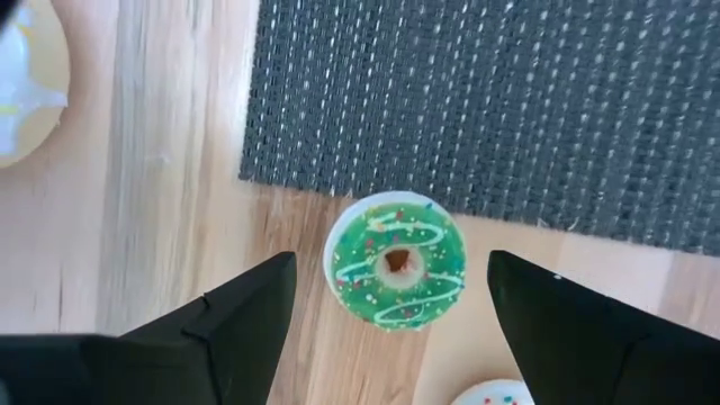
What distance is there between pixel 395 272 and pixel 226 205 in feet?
0.223

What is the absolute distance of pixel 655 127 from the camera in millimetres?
135

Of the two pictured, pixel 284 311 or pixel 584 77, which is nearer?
pixel 284 311

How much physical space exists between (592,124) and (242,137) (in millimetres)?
130

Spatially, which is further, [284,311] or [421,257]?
[421,257]

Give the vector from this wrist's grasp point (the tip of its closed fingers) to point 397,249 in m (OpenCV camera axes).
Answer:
(0.002, -0.005, 0.015)

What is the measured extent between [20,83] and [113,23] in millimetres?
36

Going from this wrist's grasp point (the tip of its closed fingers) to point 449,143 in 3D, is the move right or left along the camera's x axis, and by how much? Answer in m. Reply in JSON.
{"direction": "right", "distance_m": 0.022}

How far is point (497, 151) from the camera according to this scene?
5.33 inches

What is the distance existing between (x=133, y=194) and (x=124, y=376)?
0.381 ft

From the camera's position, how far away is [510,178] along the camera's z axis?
0.137 m

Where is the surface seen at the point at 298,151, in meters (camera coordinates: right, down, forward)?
(-0.024, -0.020, 0.134)

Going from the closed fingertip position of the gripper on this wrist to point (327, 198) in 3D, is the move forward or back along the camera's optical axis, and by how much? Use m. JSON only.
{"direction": "forward", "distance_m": 0.029}

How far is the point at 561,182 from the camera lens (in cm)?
13.8

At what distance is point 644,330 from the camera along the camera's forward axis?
61 millimetres

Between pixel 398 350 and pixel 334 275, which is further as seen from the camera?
pixel 398 350

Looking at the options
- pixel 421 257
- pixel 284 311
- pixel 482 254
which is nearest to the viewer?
pixel 284 311

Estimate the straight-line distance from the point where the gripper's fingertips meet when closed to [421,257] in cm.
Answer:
1.6

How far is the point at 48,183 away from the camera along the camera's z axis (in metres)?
0.135

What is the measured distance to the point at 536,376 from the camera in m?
0.083

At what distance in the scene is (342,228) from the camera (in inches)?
4.96

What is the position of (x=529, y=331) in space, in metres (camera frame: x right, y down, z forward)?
(0.039, 0.029, 0.085)

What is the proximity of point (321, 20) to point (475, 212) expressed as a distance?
0.293 ft

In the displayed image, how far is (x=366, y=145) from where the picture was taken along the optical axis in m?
0.135

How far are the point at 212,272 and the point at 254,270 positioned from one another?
0.062 metres

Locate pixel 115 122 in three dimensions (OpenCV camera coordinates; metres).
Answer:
(-0.090, -0.031, 0.132)

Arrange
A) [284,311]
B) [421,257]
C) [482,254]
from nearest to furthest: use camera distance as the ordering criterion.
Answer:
[284,311], [421,257], [482,254]
